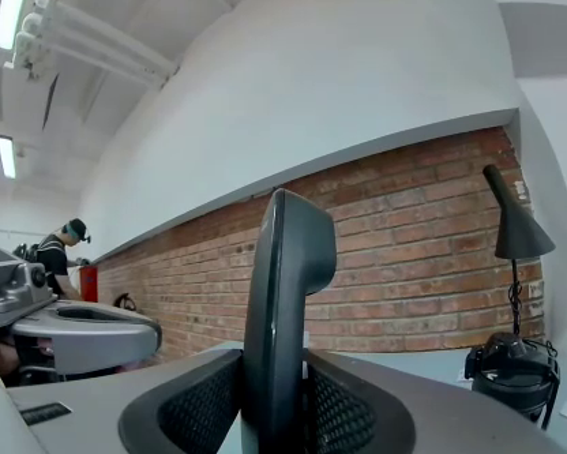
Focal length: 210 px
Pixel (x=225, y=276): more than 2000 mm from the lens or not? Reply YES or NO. NO
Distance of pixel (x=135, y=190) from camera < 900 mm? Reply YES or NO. NO
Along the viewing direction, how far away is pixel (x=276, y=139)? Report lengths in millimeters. It's roughly 776 mm from the lens.
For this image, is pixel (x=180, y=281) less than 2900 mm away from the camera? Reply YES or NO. YES
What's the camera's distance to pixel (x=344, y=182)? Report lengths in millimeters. Maybe 760 mm.
